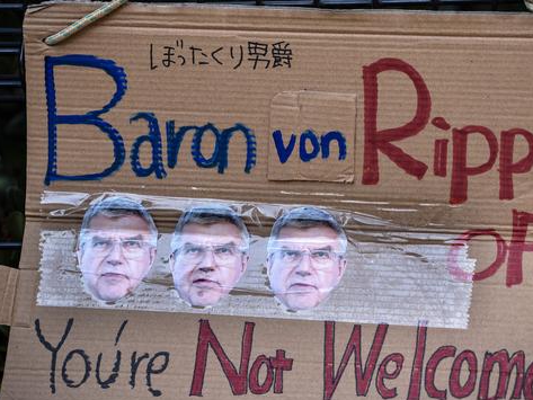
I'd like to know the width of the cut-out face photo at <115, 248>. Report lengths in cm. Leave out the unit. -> 5.4
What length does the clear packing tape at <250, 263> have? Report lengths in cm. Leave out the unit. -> 29.6
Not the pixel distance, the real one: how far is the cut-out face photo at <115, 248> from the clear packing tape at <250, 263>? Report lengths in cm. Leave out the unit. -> 9.5
